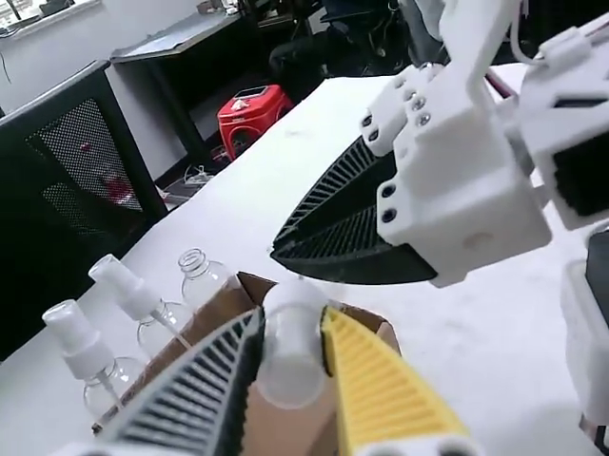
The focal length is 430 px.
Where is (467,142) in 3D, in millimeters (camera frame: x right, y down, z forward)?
(47, -26, 126)

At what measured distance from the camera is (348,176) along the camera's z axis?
17.6cm

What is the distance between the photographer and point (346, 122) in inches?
25.71

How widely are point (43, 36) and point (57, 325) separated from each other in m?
2.22

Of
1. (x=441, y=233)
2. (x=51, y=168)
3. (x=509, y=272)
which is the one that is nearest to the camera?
(x=441, y=233)

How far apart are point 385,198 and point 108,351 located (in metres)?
0.20

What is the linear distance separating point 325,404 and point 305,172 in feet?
1.11

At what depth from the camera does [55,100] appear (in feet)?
1.77

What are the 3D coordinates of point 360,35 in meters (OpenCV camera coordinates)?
(0.228, -0.821, 1.825)

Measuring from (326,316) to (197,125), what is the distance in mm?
2313

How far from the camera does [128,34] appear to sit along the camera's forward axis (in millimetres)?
2233

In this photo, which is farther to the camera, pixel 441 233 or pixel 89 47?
pixel 89 47

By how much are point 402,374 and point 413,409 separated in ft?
0.04

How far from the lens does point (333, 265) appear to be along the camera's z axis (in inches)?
6.12

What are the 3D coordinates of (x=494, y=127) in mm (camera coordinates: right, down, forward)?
(54, -29, 125)

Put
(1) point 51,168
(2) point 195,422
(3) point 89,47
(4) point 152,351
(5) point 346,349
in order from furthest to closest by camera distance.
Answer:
(3) point 89,47 → (1) point 51,168 → (4) point 152,351 → (5) point 346,349 → (2) point 195,422

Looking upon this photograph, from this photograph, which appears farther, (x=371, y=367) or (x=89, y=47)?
(x=89, y=47)

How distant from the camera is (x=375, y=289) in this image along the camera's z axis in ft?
1.25

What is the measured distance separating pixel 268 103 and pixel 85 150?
1.27 m

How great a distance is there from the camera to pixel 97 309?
49.7cm

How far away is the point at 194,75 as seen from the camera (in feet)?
7.23

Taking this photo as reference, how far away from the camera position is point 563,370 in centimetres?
27.8

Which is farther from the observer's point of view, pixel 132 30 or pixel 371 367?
pixel 132 30
